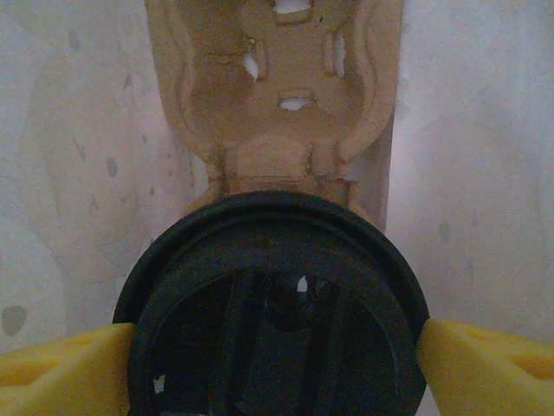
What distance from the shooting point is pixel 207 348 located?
9.4cm

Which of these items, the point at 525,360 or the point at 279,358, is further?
the point at 279,358

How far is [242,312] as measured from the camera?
9.0 centimetres

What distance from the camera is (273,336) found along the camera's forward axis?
95 millimetres

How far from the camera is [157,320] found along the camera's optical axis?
8.4 cm

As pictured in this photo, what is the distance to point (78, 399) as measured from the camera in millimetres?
66

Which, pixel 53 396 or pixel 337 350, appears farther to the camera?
pixel 337 350

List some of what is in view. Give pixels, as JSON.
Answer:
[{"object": "black lid", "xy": [277, 321]}, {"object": "cardboard carrier", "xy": [277, 113]}]

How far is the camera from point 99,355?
0.074 meters

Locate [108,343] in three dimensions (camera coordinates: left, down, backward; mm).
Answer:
(40, 32, -78)

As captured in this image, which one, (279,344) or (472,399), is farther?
(279,344)

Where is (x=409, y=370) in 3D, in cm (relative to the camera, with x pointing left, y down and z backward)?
(-3.6, 4.4, -9.2)

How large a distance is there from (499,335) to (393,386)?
1.31 inches

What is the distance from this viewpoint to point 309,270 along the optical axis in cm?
8.3

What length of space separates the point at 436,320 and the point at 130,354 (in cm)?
7.9

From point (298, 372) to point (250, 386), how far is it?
0.047 feet

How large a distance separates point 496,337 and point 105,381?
0.089 metres

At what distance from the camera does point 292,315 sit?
0.097 meters
